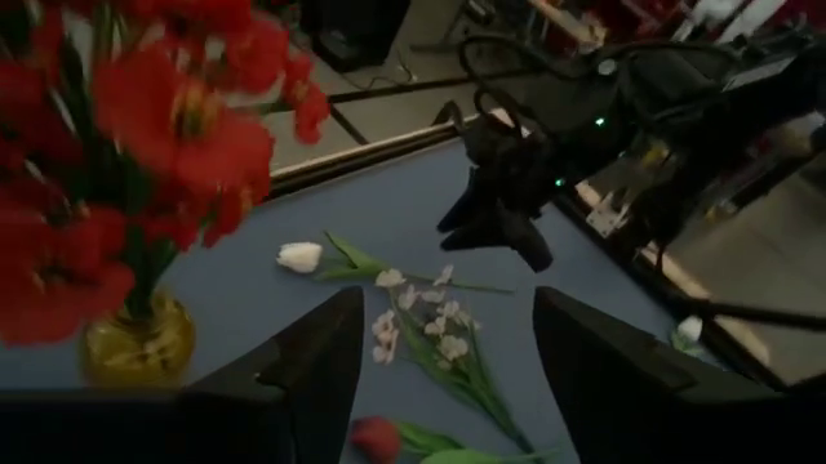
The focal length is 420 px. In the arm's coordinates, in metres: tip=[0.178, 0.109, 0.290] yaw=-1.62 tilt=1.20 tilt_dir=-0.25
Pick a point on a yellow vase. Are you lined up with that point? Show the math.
Yellow vase: at (136, 342)
Going straight down, the gripper lands: below the image
Error right in the image ≈ -0.101 m
Error up in the image ≈ 0.068 m
Image right, in the arm's axes = (cos(yaw), sin(yaw)) = (cos(-1.62), sin(-1.62)) = (-0.049, -0.999)
Image up, in the arm's axes = (-sin(yaw), cos(yaw)) = (0.999, -0.049)
Move = error right × image right + error up × image up = -0.101 × (-0.049, -0.999) + 0.068 × (0.999, -0.049) = (0.073, 0.098) m
Goal = tip + move = (0.178, 0.109) + (0.073, 0.098) = (0.251, 0.207) m
Distance to move = √(0.073² + 0.098²) = 0.122 m
Lined up (within 0.02 m)? 0.122 ≥ 0.02, so no
